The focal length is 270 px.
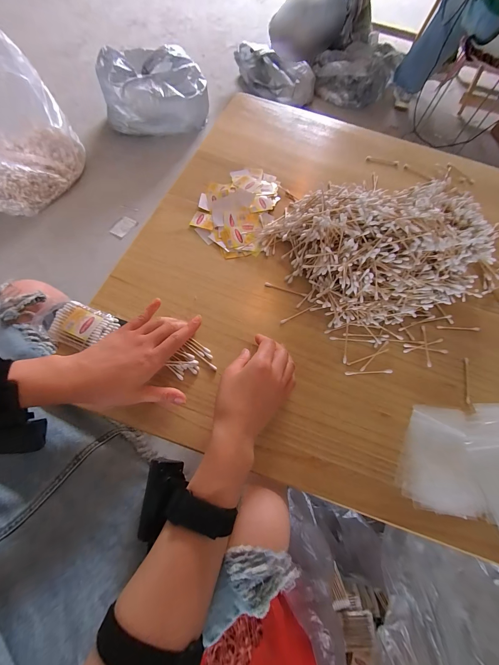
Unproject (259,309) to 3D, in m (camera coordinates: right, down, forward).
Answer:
(0.016, -0.035, 0.409)

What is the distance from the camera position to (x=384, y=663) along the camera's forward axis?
472mm

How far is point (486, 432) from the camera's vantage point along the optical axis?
33.4 cm

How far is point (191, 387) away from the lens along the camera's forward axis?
0.36m

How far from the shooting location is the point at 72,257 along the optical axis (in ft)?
3.42

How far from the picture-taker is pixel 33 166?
102.4 centimetres

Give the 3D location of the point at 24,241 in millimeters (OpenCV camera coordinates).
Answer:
(-882, -357, 1046)

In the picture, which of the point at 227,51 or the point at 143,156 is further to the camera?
the point at 227,51

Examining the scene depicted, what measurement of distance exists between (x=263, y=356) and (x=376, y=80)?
1.73 metres

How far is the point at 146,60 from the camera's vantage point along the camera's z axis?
1.09m

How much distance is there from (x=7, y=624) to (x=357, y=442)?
39.4 cm

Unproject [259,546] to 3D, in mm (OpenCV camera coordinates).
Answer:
(9, 205, 255)

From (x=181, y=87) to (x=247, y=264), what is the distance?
3.983 feet

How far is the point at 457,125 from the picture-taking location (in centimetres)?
142.6

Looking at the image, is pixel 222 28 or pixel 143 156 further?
pixel 222 28

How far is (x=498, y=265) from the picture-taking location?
476 mm

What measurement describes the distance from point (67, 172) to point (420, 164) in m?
1.24

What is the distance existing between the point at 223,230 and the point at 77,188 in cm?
105.4

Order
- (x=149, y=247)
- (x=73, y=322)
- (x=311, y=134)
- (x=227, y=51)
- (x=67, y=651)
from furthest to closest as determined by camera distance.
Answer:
(x=227, y=51), (x=311, y=134), (x=149, y=247), (x=73, y=322), (x=67, y=651)

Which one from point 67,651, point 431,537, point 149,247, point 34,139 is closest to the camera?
point 67,651

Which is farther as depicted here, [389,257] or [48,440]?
[389,257]

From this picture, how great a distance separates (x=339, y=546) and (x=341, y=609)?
9.9 cm

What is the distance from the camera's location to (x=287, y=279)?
431mm
